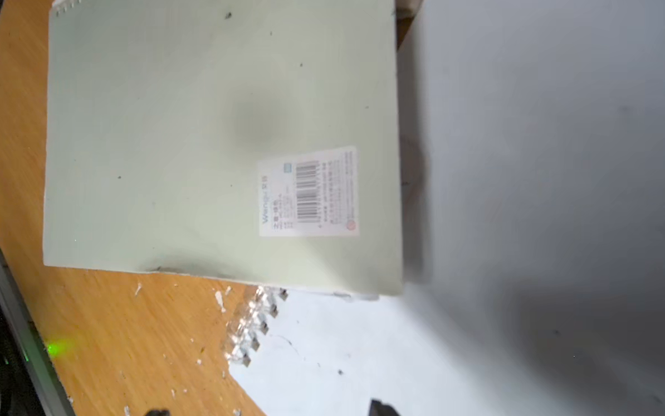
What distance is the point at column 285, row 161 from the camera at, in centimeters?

The camera is 16.7 centimeters from the point at column 285, row 161.

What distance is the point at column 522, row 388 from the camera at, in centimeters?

The camera is 13.7 centimeters from the point at column 522, row 388.

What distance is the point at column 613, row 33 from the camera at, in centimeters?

The camera is 13.2 centimeters from the point at column 613, row 33.

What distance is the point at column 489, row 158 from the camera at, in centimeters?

The camera is 14.3 centimeters from the point at column 489, row 158.

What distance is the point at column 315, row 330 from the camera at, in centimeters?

The camera is 16.5 centimeters from the point at column 315, row 330.

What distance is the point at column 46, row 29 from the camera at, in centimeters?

The camera is 26.3 centimeters from the point at column 46, row 29.

